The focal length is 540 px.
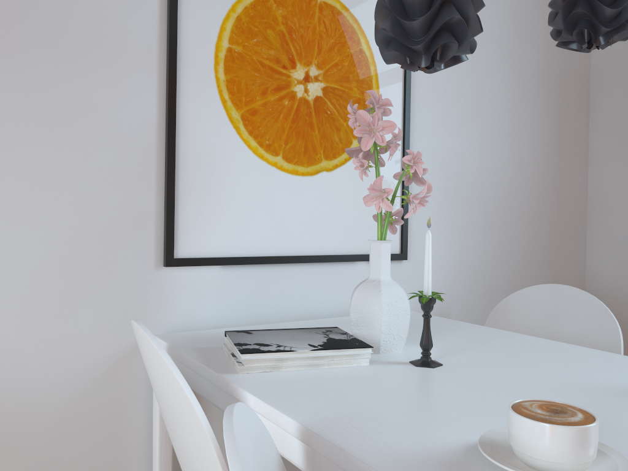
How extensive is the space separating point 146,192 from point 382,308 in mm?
630

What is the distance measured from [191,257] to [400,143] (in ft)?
2.57

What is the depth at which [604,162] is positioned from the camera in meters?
2.26

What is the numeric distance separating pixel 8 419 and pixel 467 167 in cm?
157

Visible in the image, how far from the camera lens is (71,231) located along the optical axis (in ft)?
4.04

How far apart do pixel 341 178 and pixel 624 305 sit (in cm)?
139

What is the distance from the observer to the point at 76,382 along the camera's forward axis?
4.08 ft

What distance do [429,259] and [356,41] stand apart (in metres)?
0.85

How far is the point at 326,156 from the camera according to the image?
1.59 m

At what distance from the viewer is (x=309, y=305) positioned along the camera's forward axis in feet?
5.18

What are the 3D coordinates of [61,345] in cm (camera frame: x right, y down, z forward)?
(-53, 26, 123)

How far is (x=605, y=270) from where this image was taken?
2256 mm

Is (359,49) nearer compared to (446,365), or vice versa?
(446,365)

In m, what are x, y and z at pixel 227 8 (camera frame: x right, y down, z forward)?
(-0.18, -0.57, 1.41)

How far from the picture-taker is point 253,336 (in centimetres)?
112

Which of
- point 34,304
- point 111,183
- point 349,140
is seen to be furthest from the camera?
point 349,140

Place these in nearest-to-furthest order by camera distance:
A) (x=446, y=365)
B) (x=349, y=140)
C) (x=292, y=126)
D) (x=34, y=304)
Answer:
1. (x=446, y=365)
2. (x=34, y=304)
3. (x=292, y=126)
4. (x=349, y=140)

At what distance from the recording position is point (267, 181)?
148cm

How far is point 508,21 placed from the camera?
203cm

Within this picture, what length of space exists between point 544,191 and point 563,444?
1774 mm

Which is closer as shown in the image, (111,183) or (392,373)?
(392,373)

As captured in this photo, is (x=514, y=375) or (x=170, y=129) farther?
(x=170, y=129)

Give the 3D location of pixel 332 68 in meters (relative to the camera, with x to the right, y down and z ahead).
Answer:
(0.10, -0.47, 1.59)
